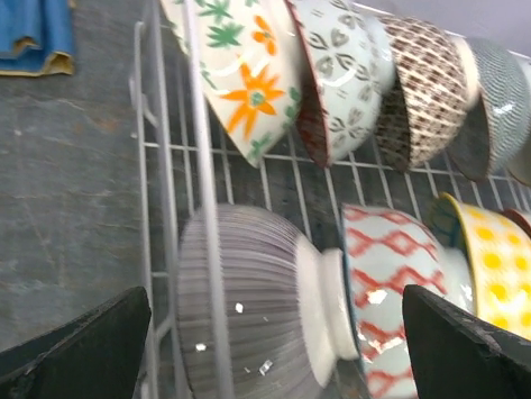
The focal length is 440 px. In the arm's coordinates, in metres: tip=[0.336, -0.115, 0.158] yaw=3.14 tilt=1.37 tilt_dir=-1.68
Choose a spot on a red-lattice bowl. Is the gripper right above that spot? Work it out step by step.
Red-lattice bowl: at (392, 291)
Going straight down, the gripper lands at: (171, 367)
Offset right in the image ~ 0.060 m
Offset up in the image ~ 0.013 m
Image right, in the arm's axes = (cos(yaw), sin(yaw)) = (cos(3.14), sin(3.14)) = (-1.000, 0.002)
Image up, in the arm's axes = (-sin(yaw), cos(yaw)) = (-0.002, -1.000)
Move = offset right * image right + offset up * image up = 0.060 * (-1.000, 0.002) + 0.013 * (-0.002, -1.000) = (-0.060, -0.013) m
Goal = tip + move = (0.336, -0.115) + (-0.060, -0.013) = (0.276, -0.128) m
Length of the move = sqrt((-0.060)**2 + (-0.013)**2) = 0.061 m
Lined up (within 0.02 m)? 0.061 >= 0.02, so no
